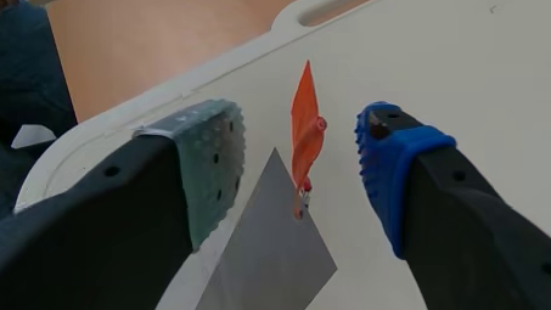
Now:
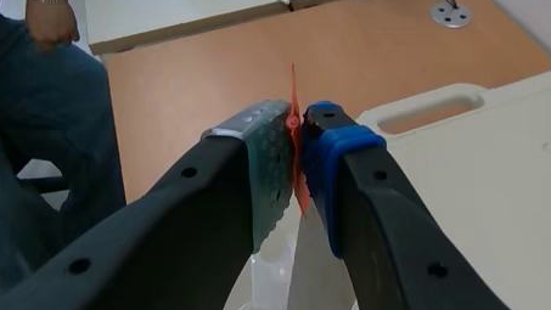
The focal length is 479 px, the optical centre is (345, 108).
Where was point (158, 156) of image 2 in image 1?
[114, 99]
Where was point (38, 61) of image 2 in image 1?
out of view
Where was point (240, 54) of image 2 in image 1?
out of view
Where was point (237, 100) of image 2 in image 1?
[188, 26]
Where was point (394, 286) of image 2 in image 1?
on the gripper
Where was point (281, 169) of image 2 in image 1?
on the gripper
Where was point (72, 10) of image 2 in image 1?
out of view
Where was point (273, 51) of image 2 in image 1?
out of view
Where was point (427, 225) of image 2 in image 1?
on the gripper
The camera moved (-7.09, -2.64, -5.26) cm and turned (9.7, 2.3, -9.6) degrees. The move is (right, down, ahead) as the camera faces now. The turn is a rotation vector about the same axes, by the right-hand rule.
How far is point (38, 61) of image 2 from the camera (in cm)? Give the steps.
In image 1: out of view, so can't triangulate
Depth ≈ 93.6 cm
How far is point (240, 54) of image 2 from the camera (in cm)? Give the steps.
In image 1: out of view, so can't triangulate
Depth ≈ 78.9 cm
